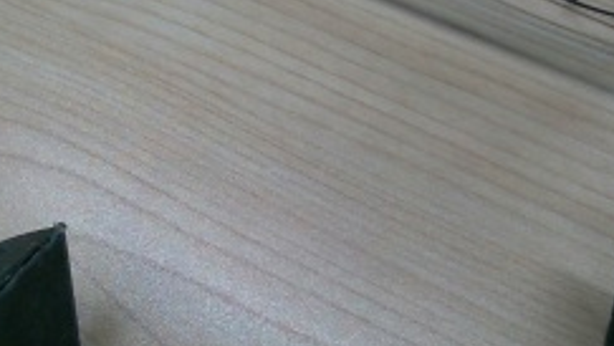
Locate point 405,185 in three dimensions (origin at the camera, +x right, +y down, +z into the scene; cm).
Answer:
(2.0, 0.3, 11.4)

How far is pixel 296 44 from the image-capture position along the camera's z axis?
13.2 centimetres

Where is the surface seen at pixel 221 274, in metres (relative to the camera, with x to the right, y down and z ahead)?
(-0.016, 0.019, 0.102)

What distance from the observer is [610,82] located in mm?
130

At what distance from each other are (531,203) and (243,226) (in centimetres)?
5.9

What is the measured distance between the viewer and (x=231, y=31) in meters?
0.133

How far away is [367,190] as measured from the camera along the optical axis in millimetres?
113

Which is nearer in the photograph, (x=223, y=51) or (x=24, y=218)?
(x=24, y=218)

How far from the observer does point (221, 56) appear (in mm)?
129

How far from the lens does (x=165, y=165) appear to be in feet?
0.373

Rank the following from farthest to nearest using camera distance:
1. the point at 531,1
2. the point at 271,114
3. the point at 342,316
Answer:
1. the point at 531,1
2. the point at 271,114
3. the point at 342,316

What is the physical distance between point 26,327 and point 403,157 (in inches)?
3.06

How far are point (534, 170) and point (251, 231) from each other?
0.061 meters

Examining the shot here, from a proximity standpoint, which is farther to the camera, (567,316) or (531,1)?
(531,1)

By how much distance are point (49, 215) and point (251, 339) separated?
4.8 cm

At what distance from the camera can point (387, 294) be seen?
10.2cm

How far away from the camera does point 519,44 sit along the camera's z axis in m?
0.134

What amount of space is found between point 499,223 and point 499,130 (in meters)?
0.023

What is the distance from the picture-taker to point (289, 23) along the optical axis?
0.135 m

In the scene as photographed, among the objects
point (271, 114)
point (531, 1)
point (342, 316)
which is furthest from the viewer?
point (531, 1)

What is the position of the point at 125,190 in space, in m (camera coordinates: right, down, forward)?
(-0.037, 0.004, 0.110)

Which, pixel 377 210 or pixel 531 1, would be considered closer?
pixel 377 210

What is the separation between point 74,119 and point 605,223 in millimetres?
113
